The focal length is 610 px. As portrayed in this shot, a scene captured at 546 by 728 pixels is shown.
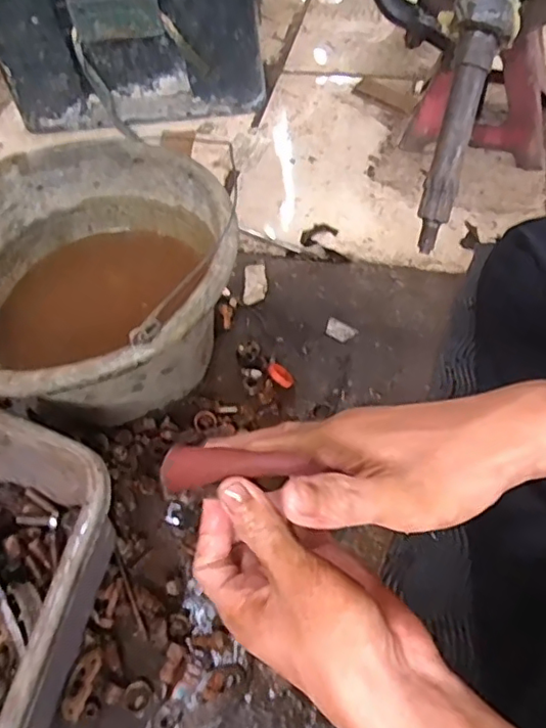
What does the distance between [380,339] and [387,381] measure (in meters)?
0.047

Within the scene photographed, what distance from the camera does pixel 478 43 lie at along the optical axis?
18.46 inches

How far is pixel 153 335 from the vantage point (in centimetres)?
43.2

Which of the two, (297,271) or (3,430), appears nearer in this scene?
(3,430)

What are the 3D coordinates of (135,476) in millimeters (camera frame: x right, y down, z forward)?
(-120, 98, 555)

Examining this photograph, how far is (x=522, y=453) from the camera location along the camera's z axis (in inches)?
10.51

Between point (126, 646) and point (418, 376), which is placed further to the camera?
point (418, 376)

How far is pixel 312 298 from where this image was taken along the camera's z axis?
64.0 cm

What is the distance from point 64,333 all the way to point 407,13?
0.449m

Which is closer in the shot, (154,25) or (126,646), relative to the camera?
(126,646)

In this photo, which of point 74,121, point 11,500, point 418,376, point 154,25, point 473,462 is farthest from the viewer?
point 74,121

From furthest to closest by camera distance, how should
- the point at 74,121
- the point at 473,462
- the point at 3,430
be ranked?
the point at 74,121, the point at 3,430, the point at 473,462

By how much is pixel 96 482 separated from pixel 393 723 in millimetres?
247

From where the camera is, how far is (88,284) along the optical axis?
1.933ft

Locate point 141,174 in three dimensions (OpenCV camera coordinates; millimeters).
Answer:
(-120, -174, 558)

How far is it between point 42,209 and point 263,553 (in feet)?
1.367

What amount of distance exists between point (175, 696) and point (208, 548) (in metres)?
0.191

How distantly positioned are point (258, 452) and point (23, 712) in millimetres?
210

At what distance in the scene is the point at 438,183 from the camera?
1.647 feet

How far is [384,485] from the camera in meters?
0.253

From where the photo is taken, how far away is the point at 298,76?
0.932 metres

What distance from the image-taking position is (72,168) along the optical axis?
55.1 centimetres

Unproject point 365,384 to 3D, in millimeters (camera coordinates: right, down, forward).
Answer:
(90, 19, 589)
